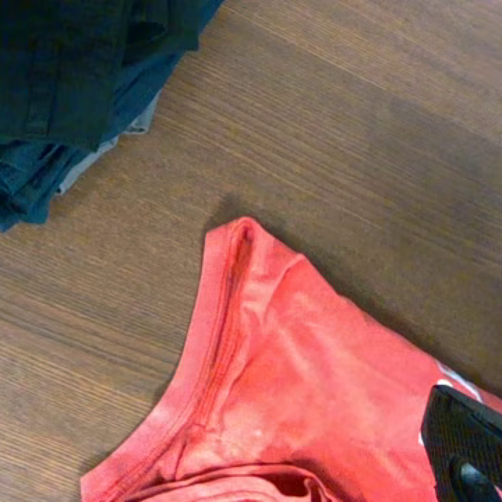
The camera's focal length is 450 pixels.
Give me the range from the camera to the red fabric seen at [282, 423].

30.0 cm

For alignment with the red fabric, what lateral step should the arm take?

Right by 5.0 cm

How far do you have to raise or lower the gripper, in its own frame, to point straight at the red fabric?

Down by 16.1 cm

